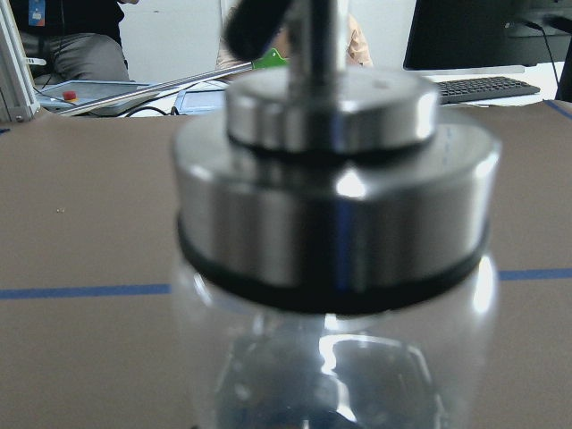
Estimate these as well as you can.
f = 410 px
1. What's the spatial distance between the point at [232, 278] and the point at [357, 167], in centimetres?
8.5 cm
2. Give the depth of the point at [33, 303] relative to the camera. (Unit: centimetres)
27.4 cm
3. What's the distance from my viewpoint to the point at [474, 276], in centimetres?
29.1 cm
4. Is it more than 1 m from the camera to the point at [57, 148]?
no
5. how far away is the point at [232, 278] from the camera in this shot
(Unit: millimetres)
207 mm
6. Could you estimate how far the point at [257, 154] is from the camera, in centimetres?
20.4 cm
